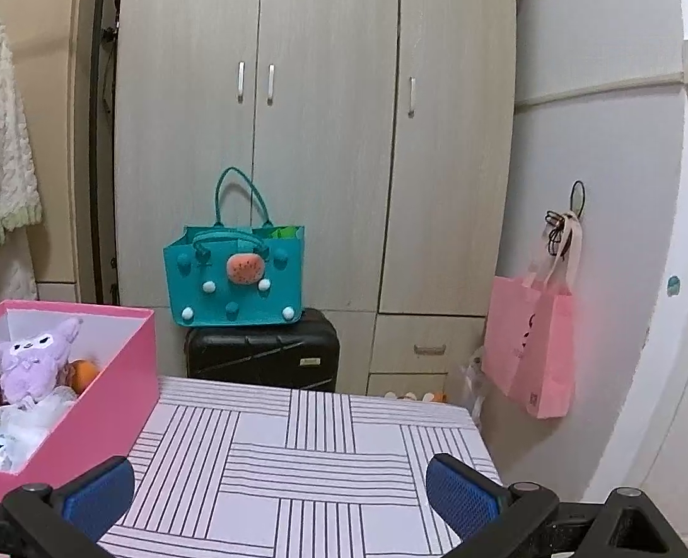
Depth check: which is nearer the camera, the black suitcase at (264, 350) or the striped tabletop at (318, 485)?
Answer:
the striped tabletop
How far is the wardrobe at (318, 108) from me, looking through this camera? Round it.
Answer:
approx. 44in
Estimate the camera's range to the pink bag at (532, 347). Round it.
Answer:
approx. 38in
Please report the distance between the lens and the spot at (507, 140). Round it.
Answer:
approx. 48in
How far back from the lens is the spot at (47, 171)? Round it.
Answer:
approx. 44in
